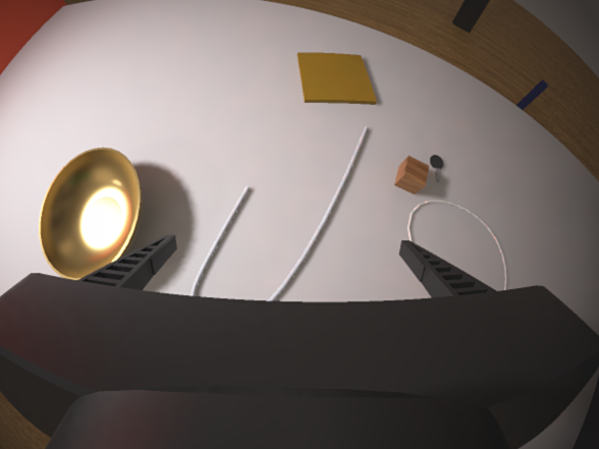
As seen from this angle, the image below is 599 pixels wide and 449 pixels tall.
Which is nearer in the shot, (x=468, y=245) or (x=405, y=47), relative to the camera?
(x=468, y=245)

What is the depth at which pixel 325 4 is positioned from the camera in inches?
54.19

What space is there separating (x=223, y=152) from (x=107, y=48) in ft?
1.257

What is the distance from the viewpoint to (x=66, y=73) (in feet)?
1.104

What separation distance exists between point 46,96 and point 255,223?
0.510 m

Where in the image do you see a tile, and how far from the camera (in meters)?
[334,78], 0.348 meters

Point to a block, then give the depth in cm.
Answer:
(412, 175), 29.2 cm

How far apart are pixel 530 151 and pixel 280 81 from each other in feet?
1.533

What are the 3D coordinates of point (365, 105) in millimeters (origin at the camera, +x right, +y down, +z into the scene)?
(94, -166, 348)

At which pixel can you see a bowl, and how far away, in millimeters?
[90,213], 273 millimeters

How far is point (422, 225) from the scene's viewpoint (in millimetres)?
309

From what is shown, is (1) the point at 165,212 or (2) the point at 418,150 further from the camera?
(2) the point at 418,150

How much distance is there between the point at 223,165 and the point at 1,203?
0.427 metres

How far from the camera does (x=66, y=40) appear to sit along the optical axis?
36.6 cm

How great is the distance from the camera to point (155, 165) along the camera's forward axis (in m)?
0.301

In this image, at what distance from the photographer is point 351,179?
0.316 meters

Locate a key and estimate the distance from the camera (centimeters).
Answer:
(436, 165), 33.0 centimeters

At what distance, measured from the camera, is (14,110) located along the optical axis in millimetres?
309

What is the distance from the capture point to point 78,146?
0.299 meters

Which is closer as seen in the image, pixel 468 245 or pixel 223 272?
pixel 223 272

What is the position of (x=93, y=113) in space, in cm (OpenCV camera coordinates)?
(-32.2, -17.7, 31.5)
